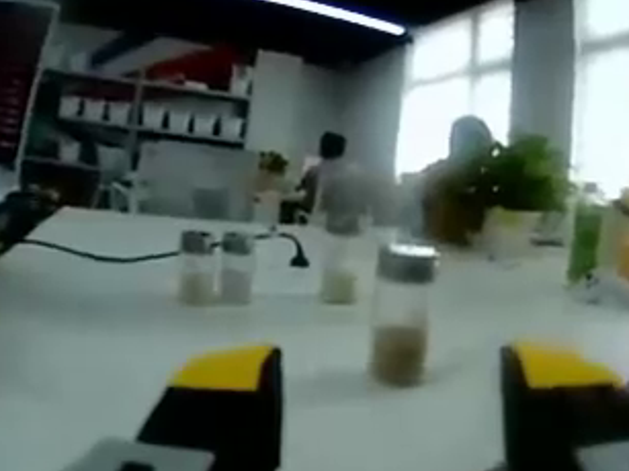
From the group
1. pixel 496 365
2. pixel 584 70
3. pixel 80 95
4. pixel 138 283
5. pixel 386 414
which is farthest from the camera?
pixel 80 95

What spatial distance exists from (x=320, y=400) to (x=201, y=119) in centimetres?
512.5

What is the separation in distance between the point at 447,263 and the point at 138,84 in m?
4.822

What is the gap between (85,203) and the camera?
4.613m

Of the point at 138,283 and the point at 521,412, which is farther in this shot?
the point at 138,283

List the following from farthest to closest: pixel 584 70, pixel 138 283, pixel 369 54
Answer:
pixel 369 54 → pixel 584 70 → pixel 138 283

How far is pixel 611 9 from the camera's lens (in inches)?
82.90

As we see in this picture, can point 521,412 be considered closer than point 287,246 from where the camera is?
Yes

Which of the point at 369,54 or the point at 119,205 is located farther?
the point at 369,54

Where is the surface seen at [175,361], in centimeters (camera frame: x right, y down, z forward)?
(-13.2, 11.9, 37.3)

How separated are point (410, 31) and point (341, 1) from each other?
34.69 inches

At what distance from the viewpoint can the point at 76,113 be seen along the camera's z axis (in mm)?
4483

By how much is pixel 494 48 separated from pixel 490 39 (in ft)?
0.392

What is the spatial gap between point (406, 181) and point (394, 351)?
1230 millimetres

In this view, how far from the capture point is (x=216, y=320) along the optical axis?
0.491 metres

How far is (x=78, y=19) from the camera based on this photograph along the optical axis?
4.363 metres

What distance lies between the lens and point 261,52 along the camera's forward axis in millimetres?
5255

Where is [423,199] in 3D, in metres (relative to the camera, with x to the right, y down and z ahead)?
(0.358, -0.116, 1.381)

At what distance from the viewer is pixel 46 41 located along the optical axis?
44.0 cm

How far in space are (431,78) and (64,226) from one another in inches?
157.17

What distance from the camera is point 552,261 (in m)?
1.043

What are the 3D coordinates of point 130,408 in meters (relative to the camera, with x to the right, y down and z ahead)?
(-0.140, 0.131, 0.279)

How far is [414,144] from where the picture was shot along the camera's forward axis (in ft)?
14.251
